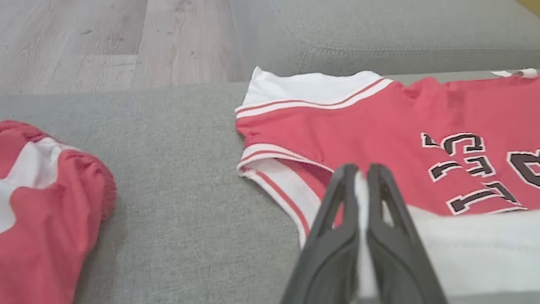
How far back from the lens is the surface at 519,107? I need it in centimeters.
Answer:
35.6 cm
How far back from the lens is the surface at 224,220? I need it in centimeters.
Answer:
25.5 cm
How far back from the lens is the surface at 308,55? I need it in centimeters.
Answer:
56.6 cm
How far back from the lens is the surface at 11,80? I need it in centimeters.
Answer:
106.1 cm
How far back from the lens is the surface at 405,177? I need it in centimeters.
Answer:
27.0 cm
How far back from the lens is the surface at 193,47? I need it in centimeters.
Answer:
122.4 cm
